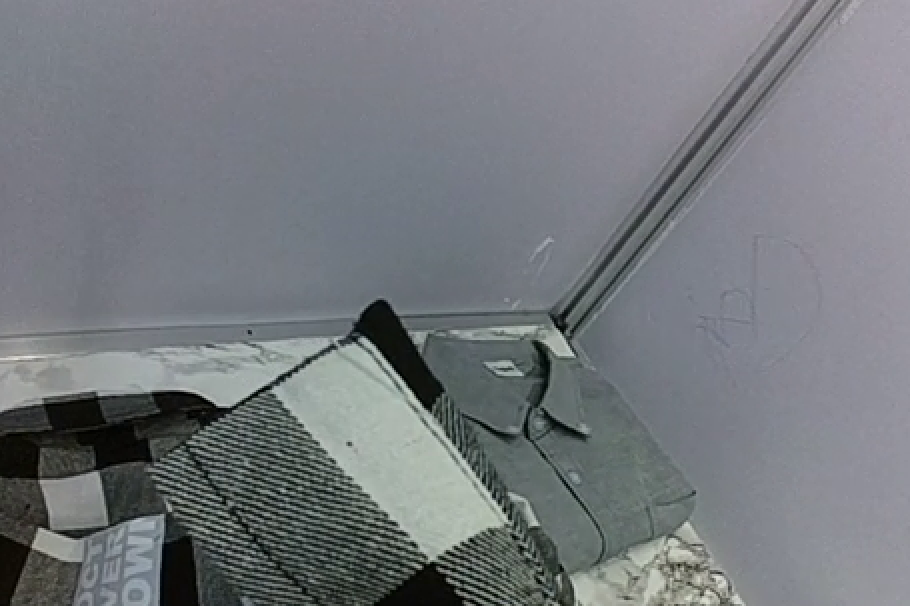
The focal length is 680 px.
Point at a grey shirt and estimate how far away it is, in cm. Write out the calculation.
Position in the image: (567, 445)
Edge pixels: (498, 341), (638, 541)
Apparent size = sqrt((638 - 498)**2 + (541 - 341)**2) = 244 px
Actual size ~ 22.4 cm
Distance from the camera = focal length * actual size / apparent size = 680 * 22.4 / 244 = 62.4 cm
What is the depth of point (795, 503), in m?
0.61
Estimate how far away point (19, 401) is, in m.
0.36
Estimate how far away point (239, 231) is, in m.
0.45
